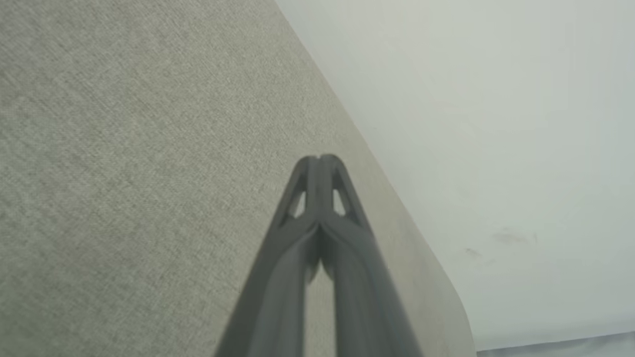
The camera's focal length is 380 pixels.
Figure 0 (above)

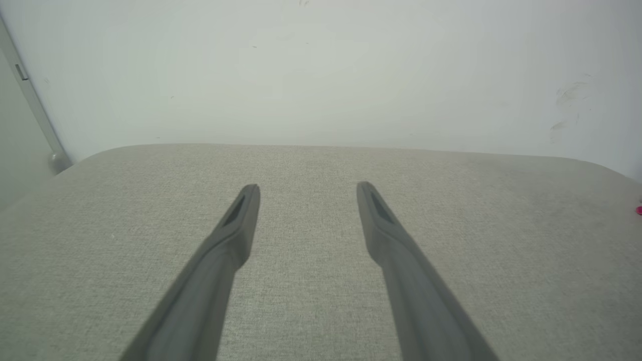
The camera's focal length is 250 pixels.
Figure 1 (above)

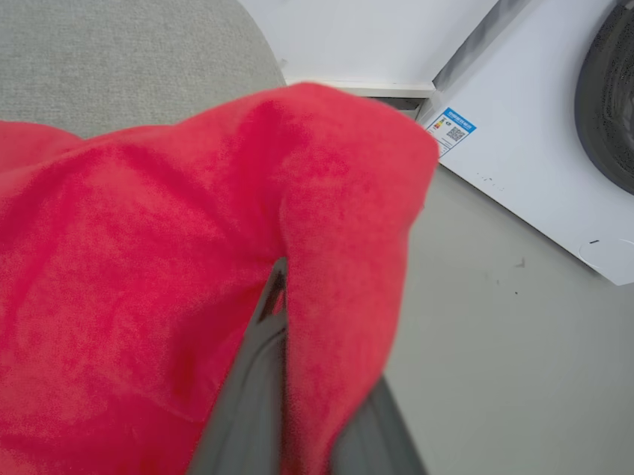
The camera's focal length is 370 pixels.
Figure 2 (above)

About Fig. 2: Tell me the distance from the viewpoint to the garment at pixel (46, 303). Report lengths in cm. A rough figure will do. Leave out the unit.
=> 12
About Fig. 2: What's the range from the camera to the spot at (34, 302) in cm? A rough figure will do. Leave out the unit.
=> 12
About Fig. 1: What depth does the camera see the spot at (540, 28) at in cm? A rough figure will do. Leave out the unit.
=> 56
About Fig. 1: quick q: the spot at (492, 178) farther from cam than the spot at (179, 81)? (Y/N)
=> N
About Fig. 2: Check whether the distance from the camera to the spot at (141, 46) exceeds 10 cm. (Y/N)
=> Y
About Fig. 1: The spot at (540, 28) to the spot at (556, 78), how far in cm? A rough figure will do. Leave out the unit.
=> 15
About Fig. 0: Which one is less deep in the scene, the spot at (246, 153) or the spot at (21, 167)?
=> spot at (21, 167)
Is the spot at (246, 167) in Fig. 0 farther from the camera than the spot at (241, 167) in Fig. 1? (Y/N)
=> N
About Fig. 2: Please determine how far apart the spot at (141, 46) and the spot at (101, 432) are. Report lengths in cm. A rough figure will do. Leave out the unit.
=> 22
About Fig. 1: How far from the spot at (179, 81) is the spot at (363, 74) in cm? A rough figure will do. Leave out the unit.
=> 44
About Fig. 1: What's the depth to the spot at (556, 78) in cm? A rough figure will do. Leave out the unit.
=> 62
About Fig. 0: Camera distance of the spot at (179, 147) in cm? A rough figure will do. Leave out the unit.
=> 21
